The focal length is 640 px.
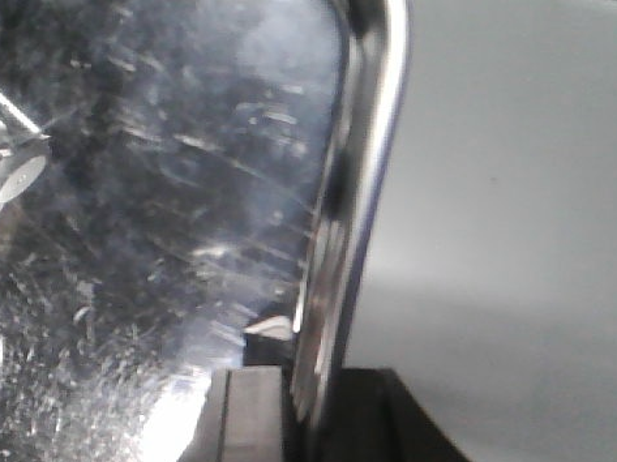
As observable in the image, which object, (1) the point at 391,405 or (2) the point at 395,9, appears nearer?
(1) the point at 391,405

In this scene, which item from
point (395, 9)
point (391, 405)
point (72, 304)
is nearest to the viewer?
point (391, 405)

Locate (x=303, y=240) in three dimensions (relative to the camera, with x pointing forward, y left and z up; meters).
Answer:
(0.140, 0.001, -0.002)

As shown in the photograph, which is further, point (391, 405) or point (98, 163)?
point (98, 163)

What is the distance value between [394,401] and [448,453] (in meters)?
0.015

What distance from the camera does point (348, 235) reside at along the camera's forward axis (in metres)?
0.120

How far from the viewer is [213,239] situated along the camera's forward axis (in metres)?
0.144

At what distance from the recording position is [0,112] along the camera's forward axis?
15.5 cm

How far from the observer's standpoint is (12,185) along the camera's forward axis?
0.506 ft

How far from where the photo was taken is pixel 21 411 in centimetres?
14.5

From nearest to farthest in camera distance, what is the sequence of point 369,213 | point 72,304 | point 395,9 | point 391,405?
point 391,405
point 369,213
point 72,304
point 395,9

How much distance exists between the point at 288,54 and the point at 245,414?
0.263 ft

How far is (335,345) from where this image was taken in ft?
0.329

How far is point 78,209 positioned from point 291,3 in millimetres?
67

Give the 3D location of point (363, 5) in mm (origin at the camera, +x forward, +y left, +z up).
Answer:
(141, -12, 49)

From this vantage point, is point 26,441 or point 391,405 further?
point 26,441

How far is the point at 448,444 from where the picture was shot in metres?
0.085

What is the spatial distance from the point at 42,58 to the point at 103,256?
5.0 centimetres

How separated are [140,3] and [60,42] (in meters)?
0.022

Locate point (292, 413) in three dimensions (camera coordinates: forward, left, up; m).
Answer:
(0.101, 0.003, -0.029)

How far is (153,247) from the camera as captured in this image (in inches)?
5.74

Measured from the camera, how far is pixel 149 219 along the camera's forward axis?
0.147 meters

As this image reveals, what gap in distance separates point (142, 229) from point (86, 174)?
0.018 m
